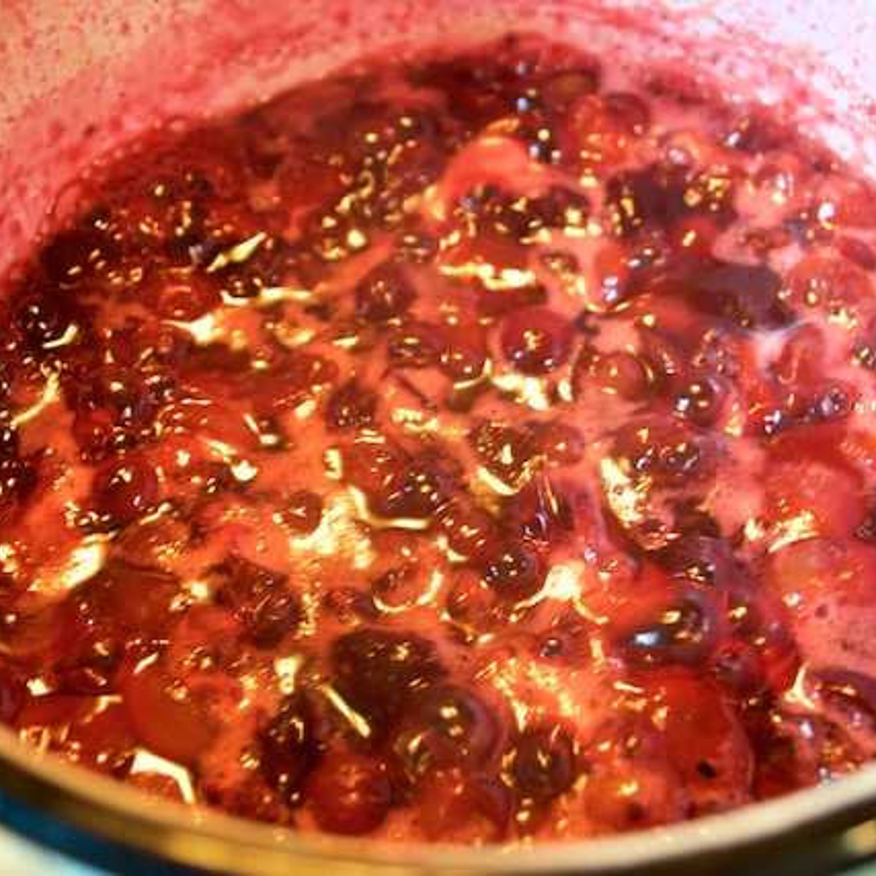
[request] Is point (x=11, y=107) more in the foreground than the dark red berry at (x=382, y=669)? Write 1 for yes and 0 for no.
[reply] 0
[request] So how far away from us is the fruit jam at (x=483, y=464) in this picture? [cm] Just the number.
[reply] 34.2
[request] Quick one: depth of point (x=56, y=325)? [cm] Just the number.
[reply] 36.0
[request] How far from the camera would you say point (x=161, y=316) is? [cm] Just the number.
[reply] 36.3
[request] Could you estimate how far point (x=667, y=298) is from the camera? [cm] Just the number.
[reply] 36.4
